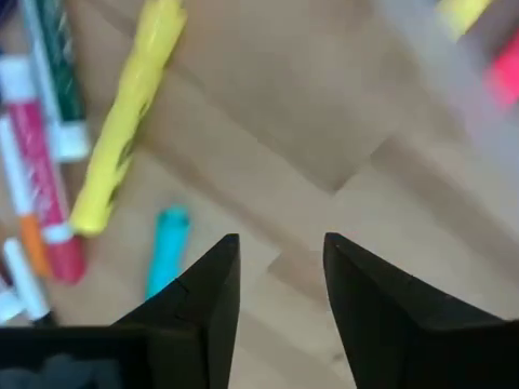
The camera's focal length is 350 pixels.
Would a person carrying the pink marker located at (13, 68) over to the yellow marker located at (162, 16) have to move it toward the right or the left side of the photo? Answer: Right
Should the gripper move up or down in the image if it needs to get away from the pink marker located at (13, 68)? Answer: Down
